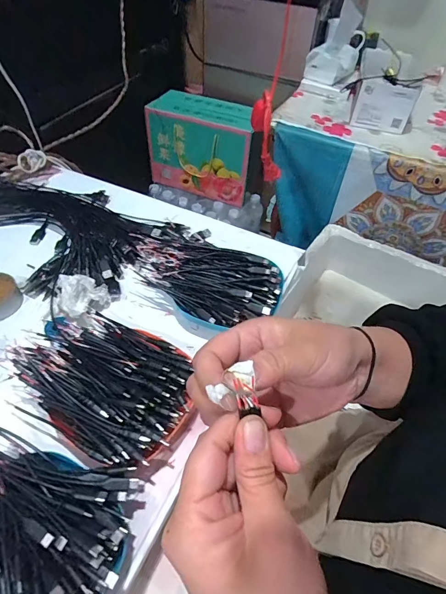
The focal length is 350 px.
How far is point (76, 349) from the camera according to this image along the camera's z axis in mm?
368

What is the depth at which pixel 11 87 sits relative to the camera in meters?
0.610

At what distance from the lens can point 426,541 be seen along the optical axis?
180 millimetres

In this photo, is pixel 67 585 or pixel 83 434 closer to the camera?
pixel 67 585

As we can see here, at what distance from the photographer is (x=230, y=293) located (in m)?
0.423

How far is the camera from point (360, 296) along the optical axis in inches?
36.23

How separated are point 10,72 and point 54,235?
350mm

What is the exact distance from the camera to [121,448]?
313 millimetres

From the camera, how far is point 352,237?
85.4 cm

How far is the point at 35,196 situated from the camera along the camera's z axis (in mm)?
588

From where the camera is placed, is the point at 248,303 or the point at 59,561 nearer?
the point at 59,561

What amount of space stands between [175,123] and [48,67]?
356 millimetres

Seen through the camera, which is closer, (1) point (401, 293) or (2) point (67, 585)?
(2) point (67, 585)

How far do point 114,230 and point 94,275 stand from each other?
90mm

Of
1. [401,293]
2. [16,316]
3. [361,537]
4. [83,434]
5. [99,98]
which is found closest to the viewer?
[361,537]

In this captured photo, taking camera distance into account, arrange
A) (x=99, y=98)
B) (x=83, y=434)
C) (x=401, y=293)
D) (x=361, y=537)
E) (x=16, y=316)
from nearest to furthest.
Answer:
(x=361, y=537) → (x=83, y=434) → (x=16, y=316) → (x=99, y=98) → (x=401, y=293)

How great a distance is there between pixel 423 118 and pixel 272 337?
3.283 ft

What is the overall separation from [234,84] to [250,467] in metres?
1.123

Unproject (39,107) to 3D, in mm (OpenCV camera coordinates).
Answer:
(-366, -378, 696)

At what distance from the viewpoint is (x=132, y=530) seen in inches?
12.21

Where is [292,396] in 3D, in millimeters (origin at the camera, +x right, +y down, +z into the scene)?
(49, 70, 246)

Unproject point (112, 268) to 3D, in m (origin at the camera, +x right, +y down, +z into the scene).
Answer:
(-0.160, -0.042, 0.506)

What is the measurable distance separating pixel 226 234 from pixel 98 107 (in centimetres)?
47.0
